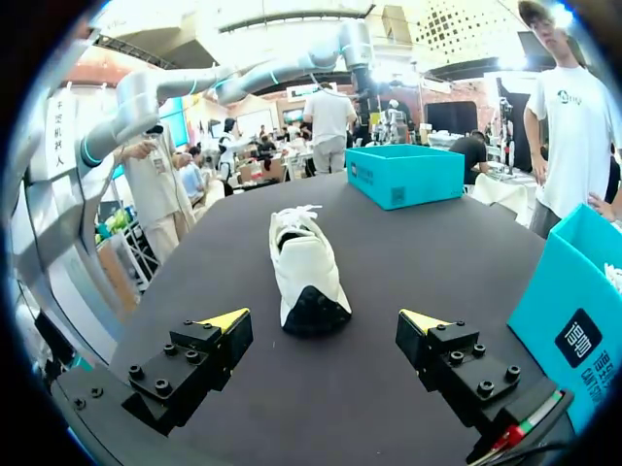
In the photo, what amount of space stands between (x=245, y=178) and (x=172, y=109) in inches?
62.71

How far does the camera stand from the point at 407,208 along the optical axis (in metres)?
0.525

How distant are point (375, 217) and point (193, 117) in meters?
5.217

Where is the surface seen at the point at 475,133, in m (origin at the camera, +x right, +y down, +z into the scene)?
(1.705, -1.196, 1.618)

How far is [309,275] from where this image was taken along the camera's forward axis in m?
0.205

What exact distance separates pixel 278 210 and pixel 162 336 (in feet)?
1.658

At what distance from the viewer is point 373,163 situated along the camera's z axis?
0.531 metres

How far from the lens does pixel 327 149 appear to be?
2.193m

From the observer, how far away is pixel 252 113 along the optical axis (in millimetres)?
5970

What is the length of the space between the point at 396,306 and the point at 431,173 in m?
0.419

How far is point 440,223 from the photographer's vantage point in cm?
42.8

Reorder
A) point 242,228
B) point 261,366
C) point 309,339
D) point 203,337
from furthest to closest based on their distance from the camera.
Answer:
1. point 242,228
2. point 309,339
3. point 261,366
4. point 203,337

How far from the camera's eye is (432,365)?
0.207 feet

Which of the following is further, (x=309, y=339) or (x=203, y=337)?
(x=309, y=339)

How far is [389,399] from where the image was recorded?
14.8cm

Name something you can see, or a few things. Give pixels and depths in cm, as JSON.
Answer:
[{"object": "shoe", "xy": [307, 273], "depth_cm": 20.4}]

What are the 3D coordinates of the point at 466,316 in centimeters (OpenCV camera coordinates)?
(18.6, 10.2, 21.0)

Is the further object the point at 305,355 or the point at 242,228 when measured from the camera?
the point at 242,228
